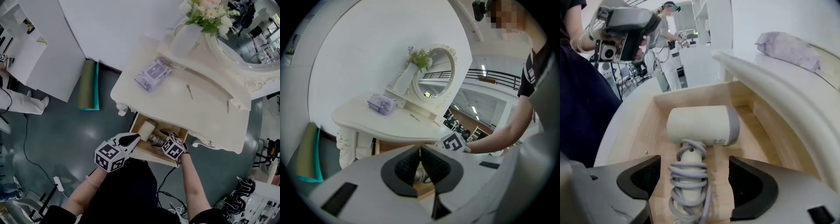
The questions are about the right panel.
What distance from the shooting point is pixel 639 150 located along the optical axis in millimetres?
103

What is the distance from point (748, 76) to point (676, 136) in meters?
0.131

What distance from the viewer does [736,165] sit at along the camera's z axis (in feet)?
0.204

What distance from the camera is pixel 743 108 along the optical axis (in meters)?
0.211

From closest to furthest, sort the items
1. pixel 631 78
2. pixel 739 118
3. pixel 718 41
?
pixel 739 118
pixel 718 41
pixel 631 78

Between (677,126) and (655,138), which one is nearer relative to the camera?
(677,126)

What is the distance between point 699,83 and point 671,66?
0.621 meters

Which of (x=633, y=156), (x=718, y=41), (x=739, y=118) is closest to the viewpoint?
(x=633, y=156)

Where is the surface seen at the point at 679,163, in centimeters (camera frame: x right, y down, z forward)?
(-2.6, 7.0, 9.7)

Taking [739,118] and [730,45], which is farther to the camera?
[730,45]

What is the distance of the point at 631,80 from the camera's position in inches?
81.26

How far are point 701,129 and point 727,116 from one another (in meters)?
0.043

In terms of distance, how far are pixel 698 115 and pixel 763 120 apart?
15.6cm

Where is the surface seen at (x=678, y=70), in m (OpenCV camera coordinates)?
(-0.473, -0.956, 1.731)

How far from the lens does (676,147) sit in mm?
157

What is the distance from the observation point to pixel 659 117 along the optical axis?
0.185m

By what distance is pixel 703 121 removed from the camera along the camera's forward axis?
0.118 metres

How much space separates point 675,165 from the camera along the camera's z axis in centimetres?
10.1

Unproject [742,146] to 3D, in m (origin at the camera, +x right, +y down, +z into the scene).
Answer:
(0.085, 0.067, 0.146)

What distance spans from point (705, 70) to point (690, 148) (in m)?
1.008

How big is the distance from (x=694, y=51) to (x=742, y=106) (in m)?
0.868

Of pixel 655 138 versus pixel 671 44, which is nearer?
pixel 655 138

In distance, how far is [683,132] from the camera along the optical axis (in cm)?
11.6
